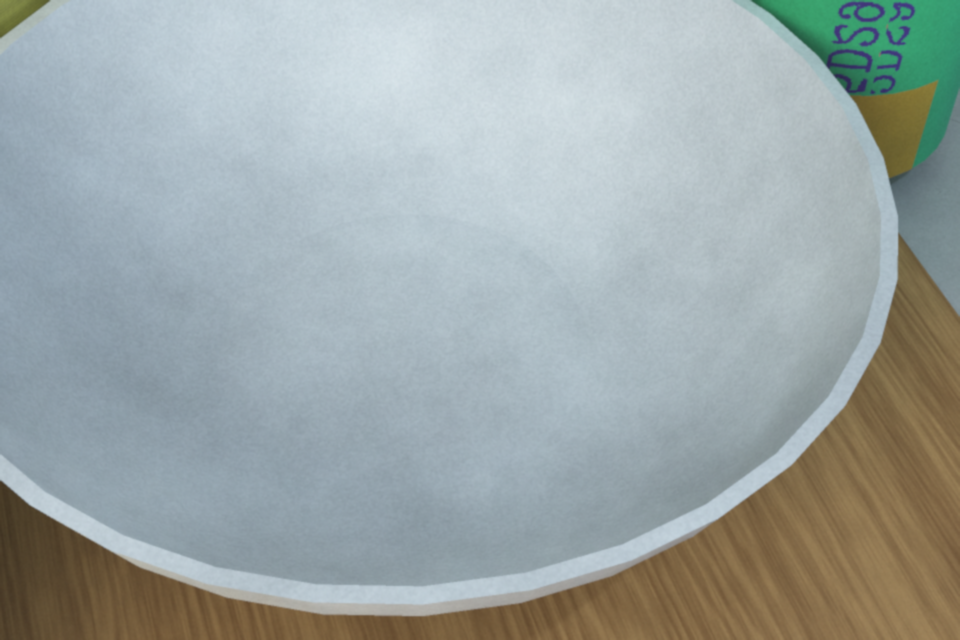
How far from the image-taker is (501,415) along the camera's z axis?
0.298m

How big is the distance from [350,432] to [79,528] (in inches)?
3.07

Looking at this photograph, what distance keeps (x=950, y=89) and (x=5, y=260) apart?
20.2cm

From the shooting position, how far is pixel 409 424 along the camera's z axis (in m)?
0.296

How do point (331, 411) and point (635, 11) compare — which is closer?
point (331, 411)

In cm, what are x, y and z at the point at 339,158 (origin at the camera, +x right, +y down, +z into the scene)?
(-3.1, -3.6, 34.1)

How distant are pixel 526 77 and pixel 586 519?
11.4 cm

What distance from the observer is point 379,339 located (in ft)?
1.020

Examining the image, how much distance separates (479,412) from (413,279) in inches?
1.51

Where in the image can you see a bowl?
(423, 285)

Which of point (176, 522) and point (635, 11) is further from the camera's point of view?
point (635, 11)

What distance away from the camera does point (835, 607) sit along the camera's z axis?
27.5cm

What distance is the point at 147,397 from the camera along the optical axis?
0.295 m

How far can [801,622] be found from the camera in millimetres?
272

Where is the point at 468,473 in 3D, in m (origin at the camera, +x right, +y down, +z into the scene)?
(-0.002, 0.029, 0.289)

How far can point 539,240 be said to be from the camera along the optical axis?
33.0cm

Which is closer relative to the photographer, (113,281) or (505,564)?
(505,564)

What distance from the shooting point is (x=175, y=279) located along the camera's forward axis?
0.318m
